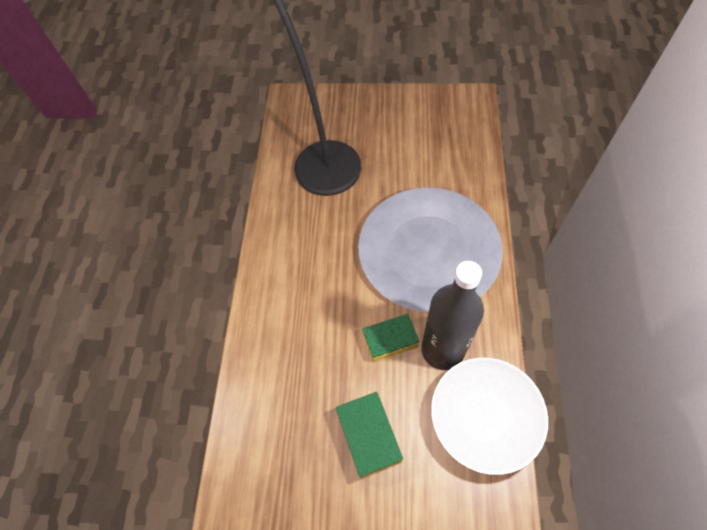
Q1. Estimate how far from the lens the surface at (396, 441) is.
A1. 79.2 centimetres

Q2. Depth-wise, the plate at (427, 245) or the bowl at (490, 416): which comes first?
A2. the bowl

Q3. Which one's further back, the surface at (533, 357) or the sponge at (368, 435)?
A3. the surface at (533, 357)

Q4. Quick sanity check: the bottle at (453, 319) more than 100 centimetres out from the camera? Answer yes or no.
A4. no

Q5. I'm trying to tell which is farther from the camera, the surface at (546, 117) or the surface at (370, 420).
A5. the surface at (546, 117)

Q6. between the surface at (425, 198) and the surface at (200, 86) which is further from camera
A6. the surface at (200, 86)

